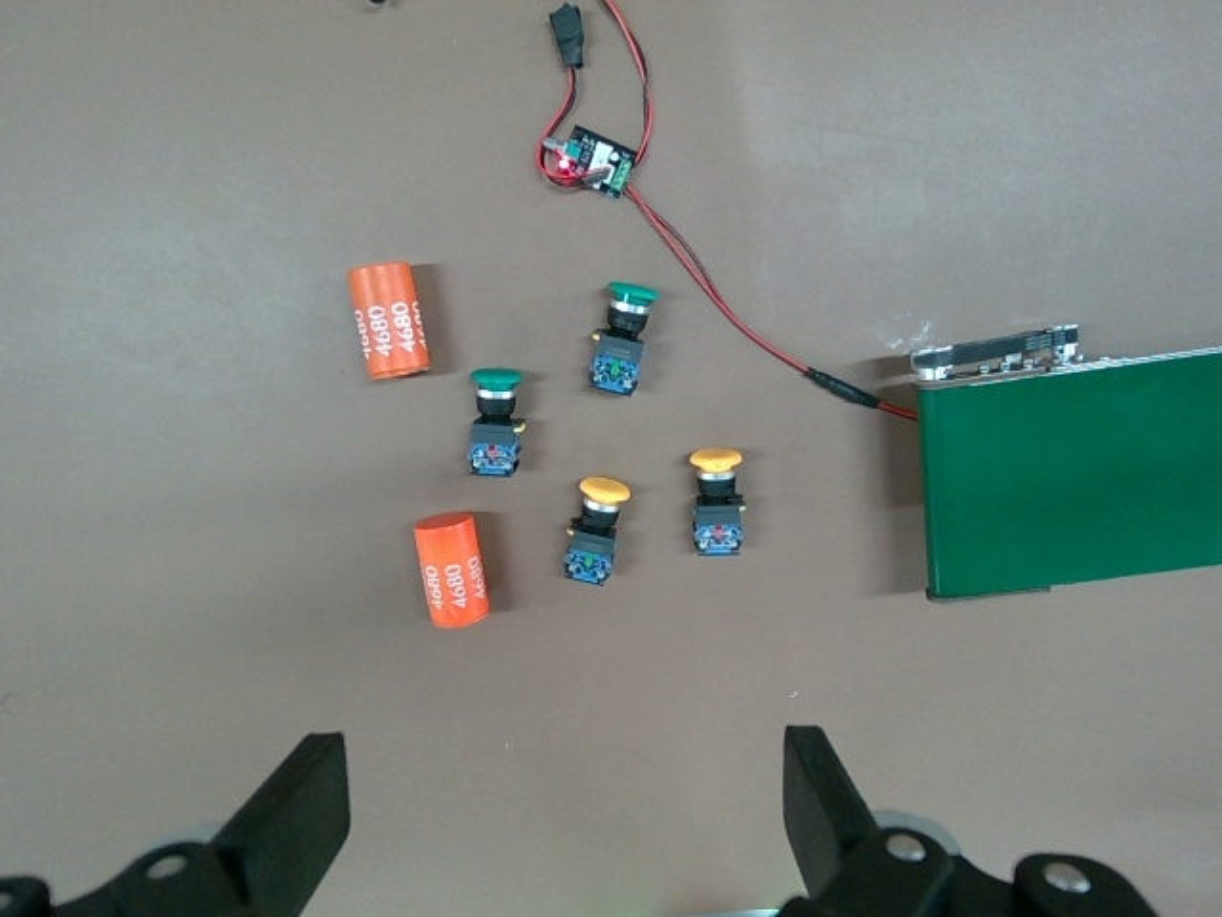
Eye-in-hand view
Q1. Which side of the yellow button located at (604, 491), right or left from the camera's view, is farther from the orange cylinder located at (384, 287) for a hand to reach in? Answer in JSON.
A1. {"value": "right"}

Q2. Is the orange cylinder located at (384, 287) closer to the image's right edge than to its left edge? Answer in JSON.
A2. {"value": "no"}

